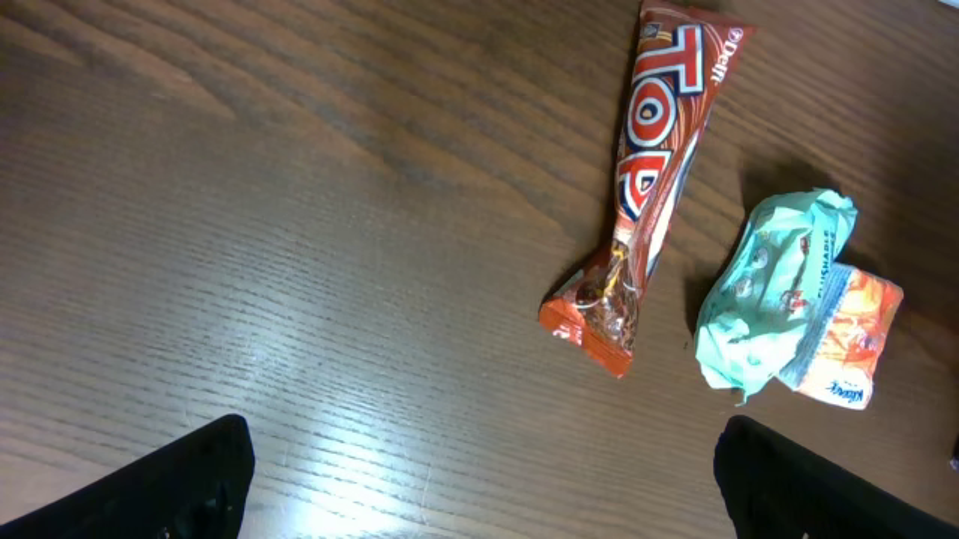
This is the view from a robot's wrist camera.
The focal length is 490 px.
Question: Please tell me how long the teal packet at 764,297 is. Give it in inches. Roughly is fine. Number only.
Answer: 4

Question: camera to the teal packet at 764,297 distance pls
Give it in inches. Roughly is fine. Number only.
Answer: 9

